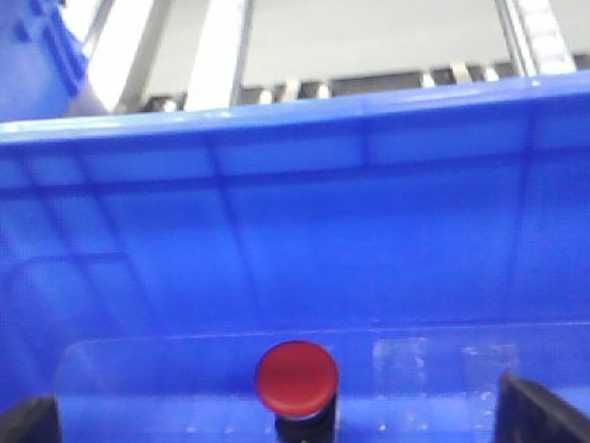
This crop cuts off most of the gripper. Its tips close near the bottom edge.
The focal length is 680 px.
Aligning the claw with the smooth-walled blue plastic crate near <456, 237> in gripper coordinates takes 9.2 centimetres right and 4.1 centimetres down.
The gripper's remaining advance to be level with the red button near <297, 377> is 16.7 centimetres.
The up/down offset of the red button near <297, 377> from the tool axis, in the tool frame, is 8.9 centimetres down.
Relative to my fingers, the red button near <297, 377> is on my right.
